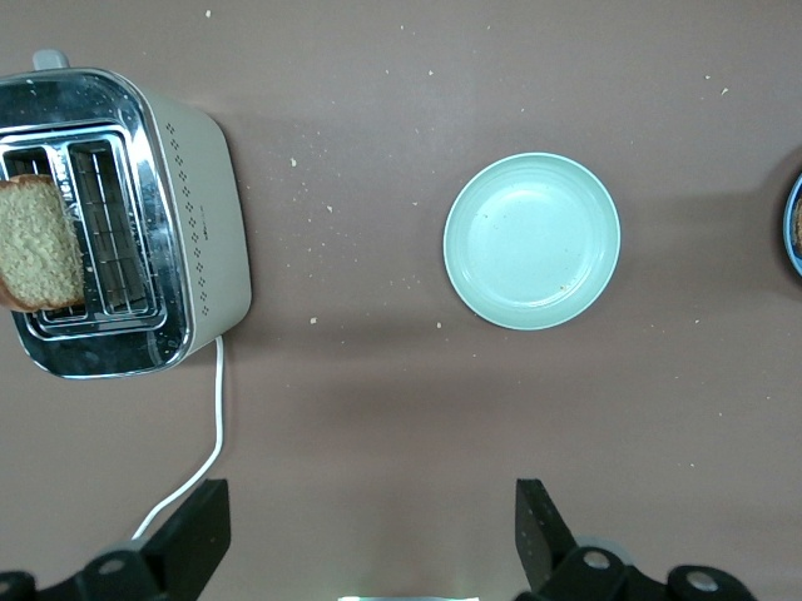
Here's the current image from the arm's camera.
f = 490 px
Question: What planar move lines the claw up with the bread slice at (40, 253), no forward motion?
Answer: 27.8 cm to the left; 8.4 cm up

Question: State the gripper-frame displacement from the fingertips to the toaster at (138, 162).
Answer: 19.9 cm to the left; 15.5 cm up; 22.7 cm forward

